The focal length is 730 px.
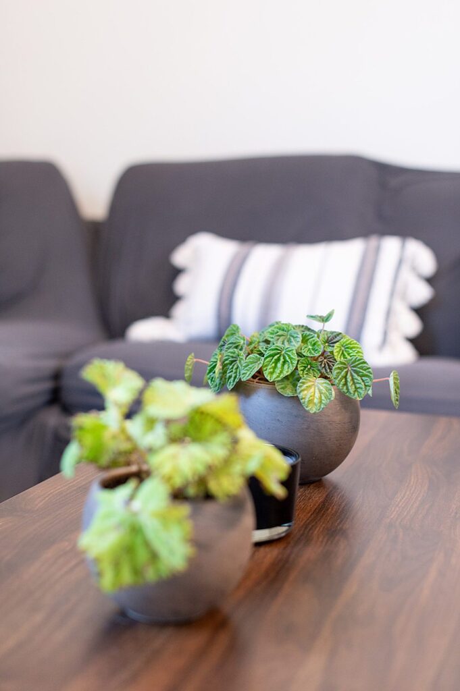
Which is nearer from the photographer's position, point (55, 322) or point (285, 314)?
point (285, 314)

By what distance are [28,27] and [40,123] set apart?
324mm

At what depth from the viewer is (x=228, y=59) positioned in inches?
89.0

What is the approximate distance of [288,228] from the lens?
195 cm

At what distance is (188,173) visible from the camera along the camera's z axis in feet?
6.95

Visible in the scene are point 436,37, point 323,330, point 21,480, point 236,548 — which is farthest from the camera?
point 436,37

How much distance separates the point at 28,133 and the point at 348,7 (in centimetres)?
120

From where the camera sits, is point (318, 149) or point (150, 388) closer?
point (150, 388)

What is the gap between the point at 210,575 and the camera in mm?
520

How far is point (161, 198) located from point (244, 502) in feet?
5.51

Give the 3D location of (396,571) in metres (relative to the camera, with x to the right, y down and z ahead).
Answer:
(0.15, 0.20, 0.65)

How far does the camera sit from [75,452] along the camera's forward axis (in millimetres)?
526

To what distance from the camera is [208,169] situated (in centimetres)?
210

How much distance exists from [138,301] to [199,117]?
0.68 meters

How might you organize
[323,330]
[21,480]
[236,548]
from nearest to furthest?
[236,548] → [323,330] → [21,480]

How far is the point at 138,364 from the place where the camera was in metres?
1.64

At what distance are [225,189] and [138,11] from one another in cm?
76

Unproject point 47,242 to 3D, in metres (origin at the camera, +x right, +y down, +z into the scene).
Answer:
(-0.55, -0.31, 2.18)

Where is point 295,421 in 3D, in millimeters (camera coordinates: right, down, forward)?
(72, 84, 800)

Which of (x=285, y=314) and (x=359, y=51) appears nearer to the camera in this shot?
(x=285, y=314)

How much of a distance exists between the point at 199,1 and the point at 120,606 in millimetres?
2107

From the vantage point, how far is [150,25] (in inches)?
91.9

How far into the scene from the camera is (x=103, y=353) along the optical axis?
1.72 m
